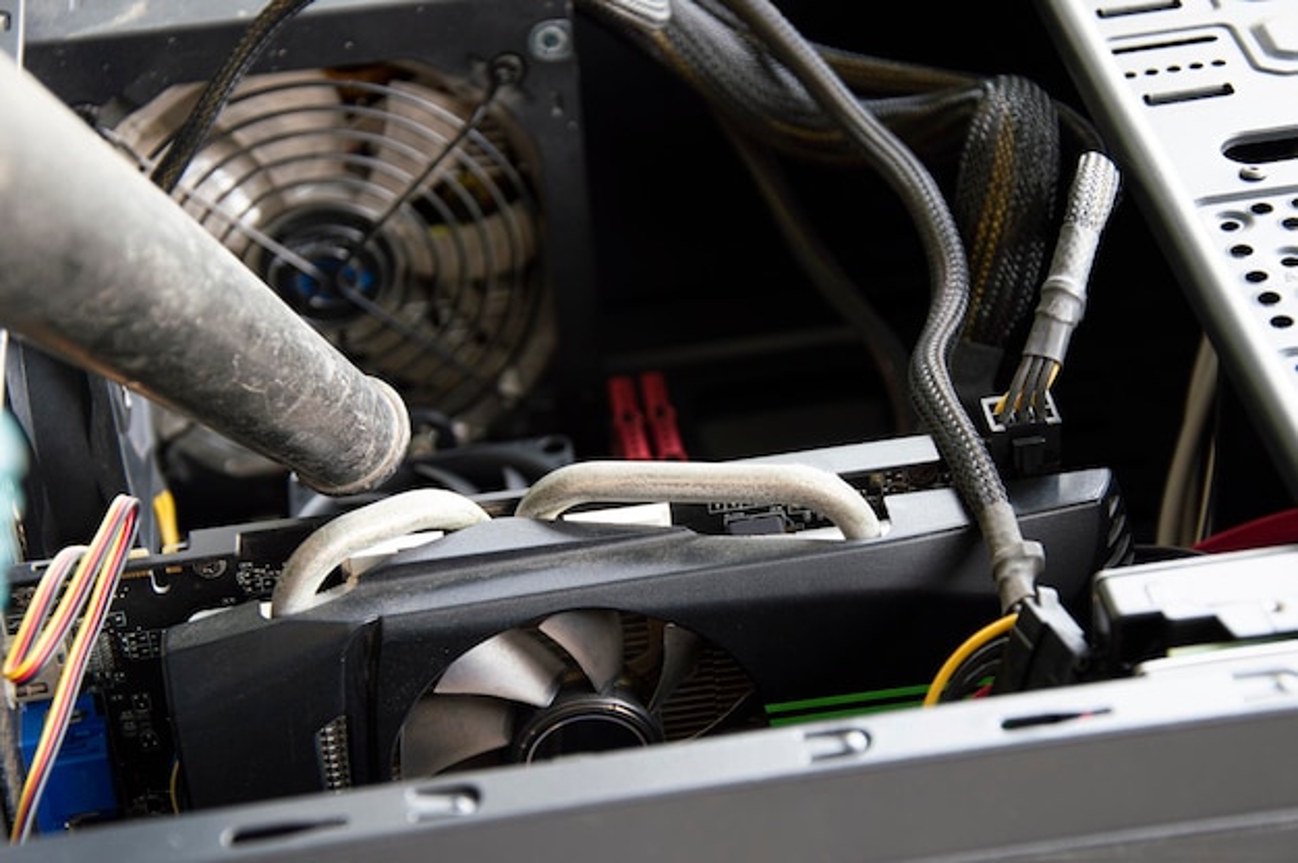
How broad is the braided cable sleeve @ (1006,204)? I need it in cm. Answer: about 2.8 centimeters
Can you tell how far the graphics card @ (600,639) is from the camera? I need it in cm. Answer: about 57.8 centimeters
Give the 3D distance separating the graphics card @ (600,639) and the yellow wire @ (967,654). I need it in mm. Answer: about 91 millimeters
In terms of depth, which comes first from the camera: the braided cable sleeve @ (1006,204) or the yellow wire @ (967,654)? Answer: the yellow wire
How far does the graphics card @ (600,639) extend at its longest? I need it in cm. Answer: about 22.8 centimeters
